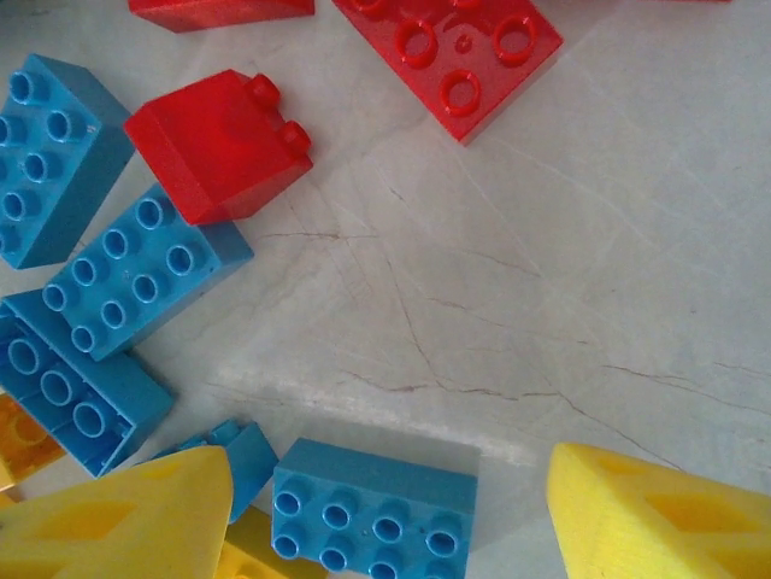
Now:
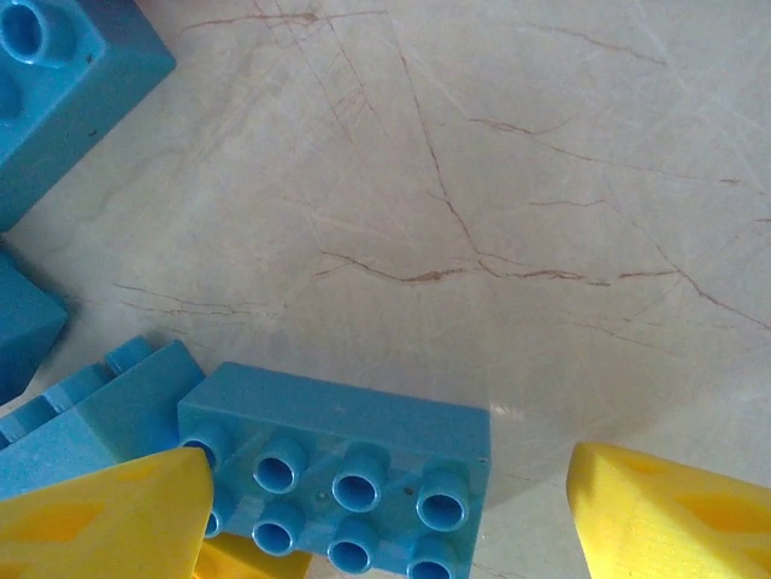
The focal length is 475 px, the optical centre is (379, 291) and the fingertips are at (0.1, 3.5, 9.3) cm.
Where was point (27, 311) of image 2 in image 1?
[148, 397]
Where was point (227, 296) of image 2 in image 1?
[278, 393]
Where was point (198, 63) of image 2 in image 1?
[267, 256]
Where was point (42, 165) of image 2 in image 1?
[170, 313]
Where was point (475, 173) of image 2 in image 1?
[432, 329]
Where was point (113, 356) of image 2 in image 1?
[216, 432]
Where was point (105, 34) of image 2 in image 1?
[221, 256]
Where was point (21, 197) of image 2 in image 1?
[153, 329]
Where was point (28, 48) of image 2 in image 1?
[180, 267]
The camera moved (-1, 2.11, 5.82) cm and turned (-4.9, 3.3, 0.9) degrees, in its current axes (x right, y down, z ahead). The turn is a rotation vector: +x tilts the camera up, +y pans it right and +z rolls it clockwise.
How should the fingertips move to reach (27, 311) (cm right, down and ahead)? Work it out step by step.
Same point in image 1: (148, 397)
Lens distortion: small
With the camera's turn undone = (148, 397) rotated by (4.9, -3.3, -0.9) degrees = (119, 361)
Parallax in x = 119 − 27 = 92 px
Pixels from centre = 119 − 379 = -260 px
Depth = (focal length × move right − pixels from centre × move ahead) / parallax = (475 × (-1) − (-260) × 5.82) / 92 = (-475 − (-1513.2)) / 92 = 1038.2 / 92 = 11.3 cm
Right of the camera = (x − centre x) × depth / focal length = (27 − 379) × 11.3 / 475 = -8.4 cm
Down from the camera = (y − centre y) × depth / focal length = (311 − 291) × 11.3 / 475 = 0.5 cm
From the fingertips = (right, down, depth) − fingertips = (-8.4, 0.5, 11.3) − (0.1, 3.5, 9.3) = (-8.5, -3.0, 2.0) cm
Between the fingers? no
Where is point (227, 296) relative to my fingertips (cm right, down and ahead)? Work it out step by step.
Same point in image 1: (278, 393)
Lens distortion: small
With the camera's turn undone = (278, 393) rotated by (4.9, -3.3, -0.9) degrees = (252, 354)
Parallax in y = 354 − 296 = 58 px
Pixels from centre = 354 − 291 = 63 px
Depth = (focal length × move down − pixels from centre × move ahead) / parallax = (475 × 2.11 − 63 × 5.82) / 58 = (1002.25 − 366.66) / 58 = 635.59 / 58 = 11.0 cm
Right of the camera = (x − centre x) × depth / focal length = (227 − 379) × 11.0 / 475 = -3.5 cm
Down from the camera = (y − centre y) × depth / focal length = (296 − 291) × 11.0 / 475 = 0.1 cm
From the fingertips = (right, down, depth) − fingertips = (-3.5, 0.1, 11.0) − (0.1, 3.5, 9.3) = (-3.6, -3.4, 1.7) cm
Between the fingers? no
